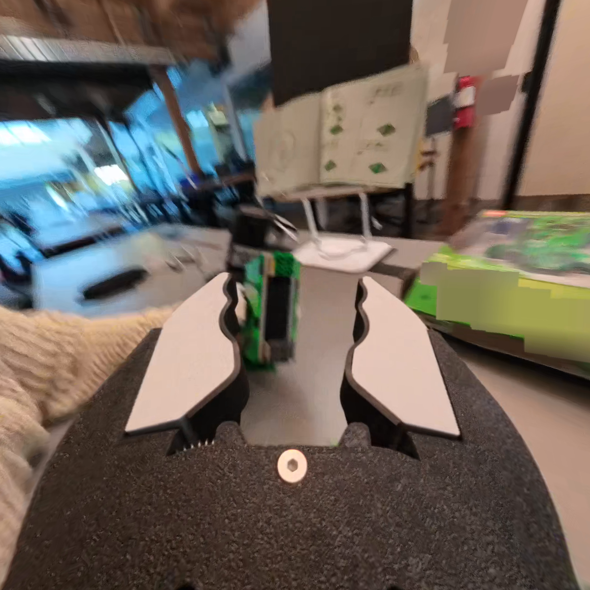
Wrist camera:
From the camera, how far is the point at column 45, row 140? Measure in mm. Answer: 4313 millimeters
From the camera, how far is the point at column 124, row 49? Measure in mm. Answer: 3677 millimeters
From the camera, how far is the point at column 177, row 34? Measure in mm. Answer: 4326 millimeters
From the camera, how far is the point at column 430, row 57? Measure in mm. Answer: 2927 millimeters
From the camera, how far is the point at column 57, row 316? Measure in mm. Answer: 359 millimeters
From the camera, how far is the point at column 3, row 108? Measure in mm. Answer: 3911 millimeters
